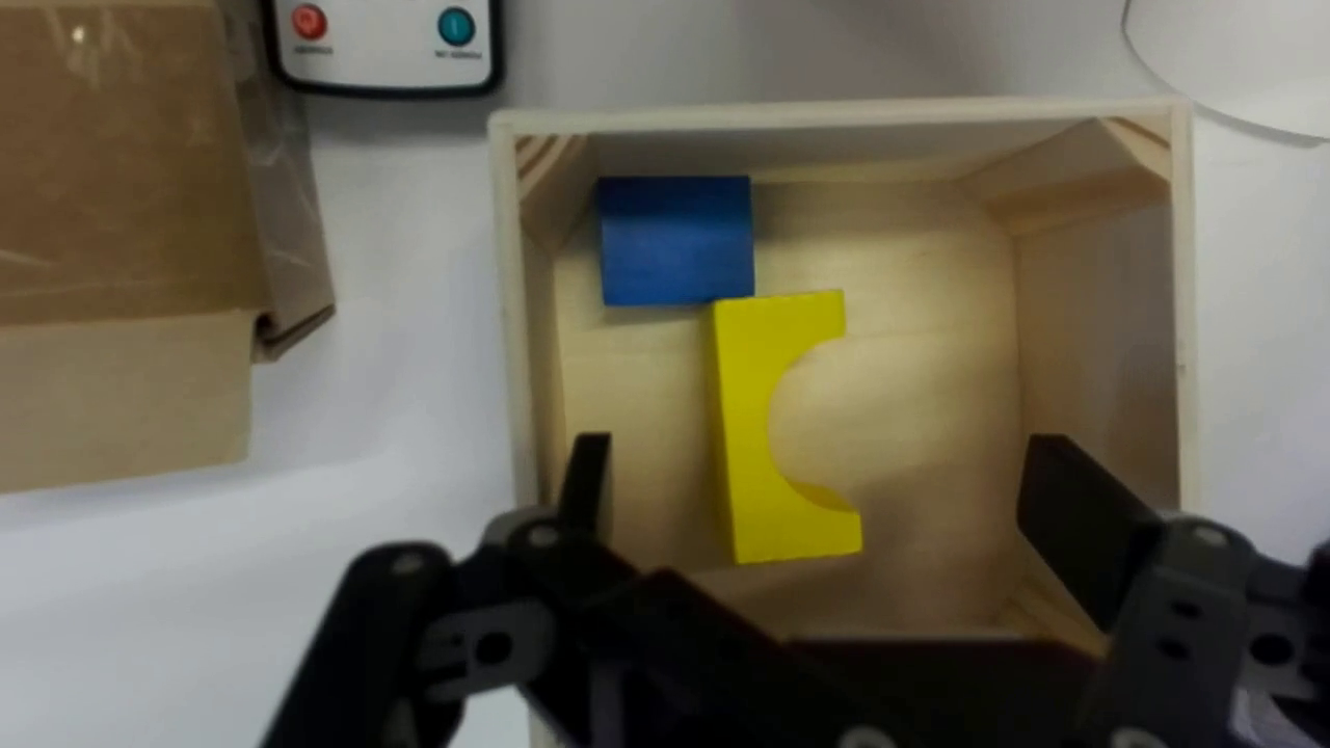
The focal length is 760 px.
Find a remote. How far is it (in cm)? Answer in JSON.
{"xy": [353, 48], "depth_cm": 16.4}
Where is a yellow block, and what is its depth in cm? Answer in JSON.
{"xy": [787, 521], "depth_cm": 17.5}
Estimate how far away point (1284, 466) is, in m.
0.234
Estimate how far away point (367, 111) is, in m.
0.185
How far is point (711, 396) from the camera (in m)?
0.190
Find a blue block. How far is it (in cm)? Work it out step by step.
Location: (676, 219)
Edges: (601, 242), (752, 239)
Apparent span = sqrt((752 - 601)^2 + (242 - 239)^2) = 151 px
Physical span ≈ 3.5 cm
Depth = focal length * physical span / apparent span = 760 * 3.5 / 151 = 17.6 cm
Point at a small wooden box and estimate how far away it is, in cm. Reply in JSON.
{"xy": [985, 214], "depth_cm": 20.0}
